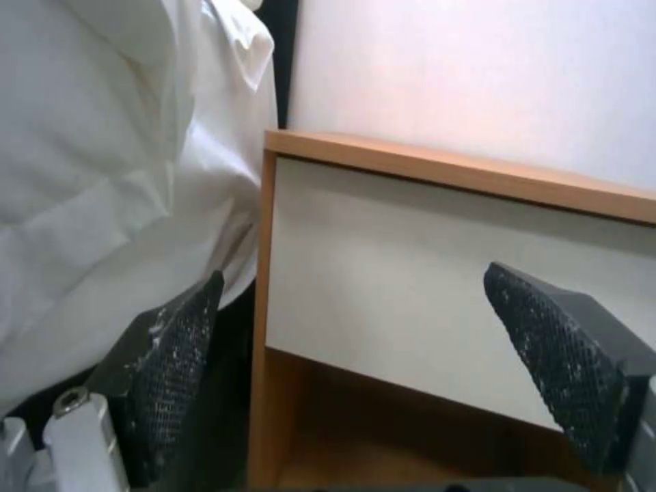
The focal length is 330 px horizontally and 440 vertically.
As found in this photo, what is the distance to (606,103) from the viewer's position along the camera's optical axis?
1.736 feet

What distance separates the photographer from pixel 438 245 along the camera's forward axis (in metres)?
0.297

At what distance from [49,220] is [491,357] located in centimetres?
32.9

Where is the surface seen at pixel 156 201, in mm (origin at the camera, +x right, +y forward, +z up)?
(-94, 182, 20)

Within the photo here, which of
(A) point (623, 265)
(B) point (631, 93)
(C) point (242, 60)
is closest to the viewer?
(A) point (623, 265)

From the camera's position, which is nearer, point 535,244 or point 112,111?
point 112,111

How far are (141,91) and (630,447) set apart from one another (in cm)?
20.2

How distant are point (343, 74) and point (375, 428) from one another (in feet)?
1.576

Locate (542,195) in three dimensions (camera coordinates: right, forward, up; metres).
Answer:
(0.167, 0.257, 0.032)

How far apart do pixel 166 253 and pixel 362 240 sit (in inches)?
6.85

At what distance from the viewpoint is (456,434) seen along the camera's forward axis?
2.001 ft

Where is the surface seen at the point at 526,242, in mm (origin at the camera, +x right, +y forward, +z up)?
(168, 281, 5)

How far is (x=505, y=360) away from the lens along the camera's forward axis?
0.304m

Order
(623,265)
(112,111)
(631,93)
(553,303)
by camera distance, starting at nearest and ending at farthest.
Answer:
1. (553,303)
2. (112,111)
3. (623,265)
4. (631,93)

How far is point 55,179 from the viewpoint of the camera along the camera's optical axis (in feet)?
0.472

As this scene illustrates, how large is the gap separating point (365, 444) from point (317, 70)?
19.80 inches

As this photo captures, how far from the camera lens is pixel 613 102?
20.75 inches

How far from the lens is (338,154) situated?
11.23 inches

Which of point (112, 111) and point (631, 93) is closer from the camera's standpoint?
point (112, 111)

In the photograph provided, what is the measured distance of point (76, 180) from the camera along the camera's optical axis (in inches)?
5.94

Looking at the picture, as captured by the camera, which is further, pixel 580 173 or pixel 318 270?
pixel 580 173

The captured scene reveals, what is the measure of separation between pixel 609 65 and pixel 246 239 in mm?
591

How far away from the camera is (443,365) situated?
317 mm
